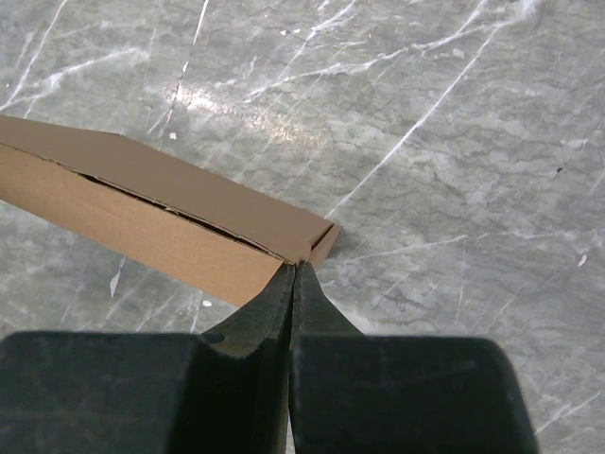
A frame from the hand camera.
Which has the lower depth value, pixel [228, 250] or pixel [38, 73]?
Answer: pixel [228, 250]
What's the camera depth reading for pixel [539, 231]? (Unit: centimetres) No need to be exact. Digits only.
Answer: 27
How much distance separates the camera from pixel [71, 148]? (Unit: centimetres) No need to be exact. Digits only.
Answer: 20
Tell me the distance between the camera and pixel [437, 68]. (Unit: centimetres) No need to be exact. Digits only.
Answer: 27
Which of pixel [574, 336] or pixel [153, 191] is the shorter distance from the camera?
Answer: pixel [153, 191]
Could you work out the distance between pixel [71, 148] and pixel [228, 250]? (Unit: centimetres) No need to be exact. Digits only.
Answer: 12
